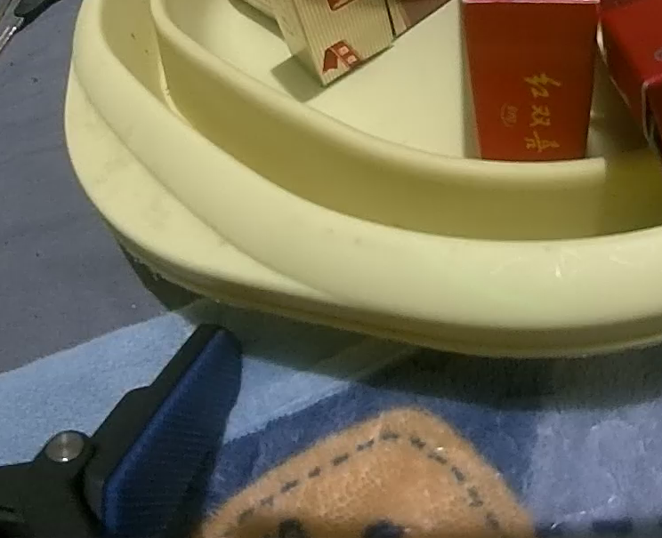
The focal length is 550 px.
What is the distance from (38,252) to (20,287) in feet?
0.039

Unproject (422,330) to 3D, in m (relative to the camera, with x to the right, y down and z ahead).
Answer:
(0.013, 0.009, 0.078)

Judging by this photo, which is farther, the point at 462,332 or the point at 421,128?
the point at 421,128

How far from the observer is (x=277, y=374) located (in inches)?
4.62

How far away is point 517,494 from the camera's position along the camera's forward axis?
0.315ft

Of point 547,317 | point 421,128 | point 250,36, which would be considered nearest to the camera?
point 547,317

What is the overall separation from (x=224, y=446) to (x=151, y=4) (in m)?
0.119

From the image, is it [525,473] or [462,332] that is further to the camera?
[525,473]

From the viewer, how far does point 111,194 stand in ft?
0.328

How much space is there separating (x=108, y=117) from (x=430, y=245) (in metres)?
0.076

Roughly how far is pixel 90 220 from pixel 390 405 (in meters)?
0.100

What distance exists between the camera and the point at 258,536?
101mm

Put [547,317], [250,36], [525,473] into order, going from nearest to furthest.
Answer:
1. [547,317]
2. [525,473]
3. [250,36]

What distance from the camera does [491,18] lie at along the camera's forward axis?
7.6 cm

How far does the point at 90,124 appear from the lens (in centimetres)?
11.1

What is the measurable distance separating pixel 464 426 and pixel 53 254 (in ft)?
0.395

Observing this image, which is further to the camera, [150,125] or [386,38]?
[386,38]

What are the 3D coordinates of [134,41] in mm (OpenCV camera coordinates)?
(-57, -59, 136)

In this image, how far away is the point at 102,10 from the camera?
126mm

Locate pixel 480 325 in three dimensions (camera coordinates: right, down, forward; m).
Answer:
(0.020, 0.008, 0.072)

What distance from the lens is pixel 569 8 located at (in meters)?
0.071

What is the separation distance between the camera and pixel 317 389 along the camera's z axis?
0.375 ft
